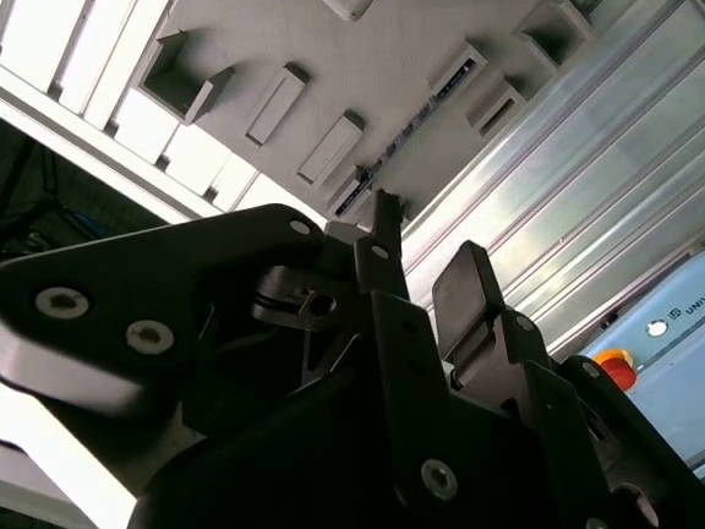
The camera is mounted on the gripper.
**To help a person at the camera spot the grey fixture block near x=289, y=82, should I tell them it's right or left of the light?
[A] right
[B] left**
B

**To put the light on the opposite side of the grey fixture block near x=289, y=82 in the camera's view, should it be moved left or right?
[A] left
[B] right**
A

